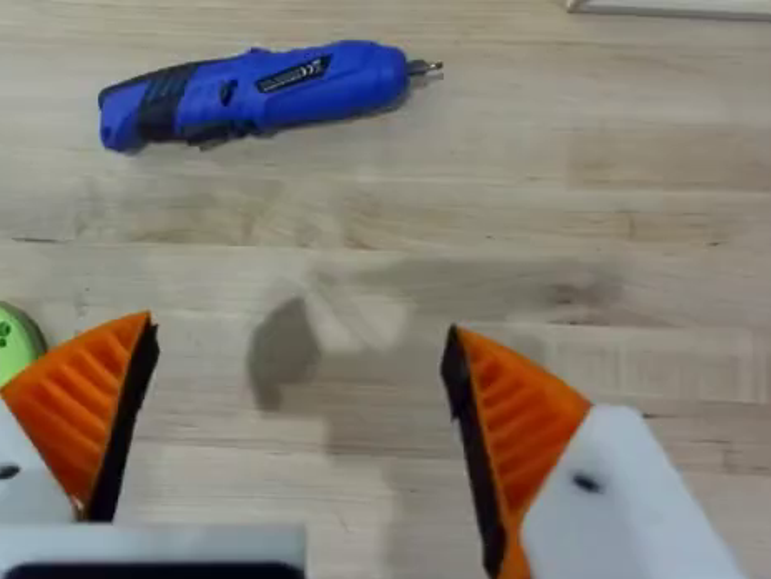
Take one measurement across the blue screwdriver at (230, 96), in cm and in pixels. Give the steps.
Actual size ≈ 22.0 cm
Edges: (100, 121), (420, 61)
Apparent size = √((420 − 100)² + (121 − 61)²) = 326 px
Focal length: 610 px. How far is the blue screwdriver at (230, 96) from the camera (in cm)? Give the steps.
Distance from the camera = focal length × actual size / apparent size = 610 × 22.0 / 326 = 41.2 cm
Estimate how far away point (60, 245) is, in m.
0.43
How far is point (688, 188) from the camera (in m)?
0.41
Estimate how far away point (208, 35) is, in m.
0.43
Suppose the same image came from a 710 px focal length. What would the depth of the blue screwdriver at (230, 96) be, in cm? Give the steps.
Distance from the camera = focal length × actual size / apparent size = 710 × 22.0 / 326 = 47.9 cm
